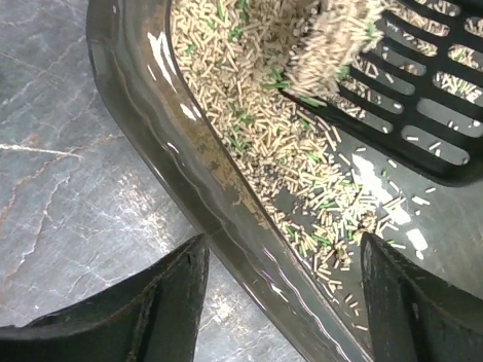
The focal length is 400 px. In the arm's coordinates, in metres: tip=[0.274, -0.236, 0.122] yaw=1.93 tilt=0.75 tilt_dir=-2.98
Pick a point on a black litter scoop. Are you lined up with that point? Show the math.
Black litter scoop: at (450, 138)
Where the gripper would land if lowered straight down: (253, 202)
Offset right in the picture ≈ 0.086 m
Offset up in the picture ≈ 0.039 m
Picture right, in the arm's axes = (cos(yaw), sin(yaw)) = (cos(1.93), sin(1.93)) = (-0.352, 0.936)
Picture up, in the arm's axes = (-sin(yaw), cos(yaw)) = (-0.936, -0.352)
Move = offset right · picture right + offset up · picture up = 0.086 · (-0.352, 0.936) + 0.039 · (-0.936, -0.352) = (-0.067, 0.067) m
New position = tip + move = (0.274, -0.236) + (-0.067, 0.067) = (0.207, -0.169) m
Length of the move = √((-0.067)² + 0.067²) = 0.095 m
Lined up (within 0.02 m)? 0.095 ≥ 0.02, so no
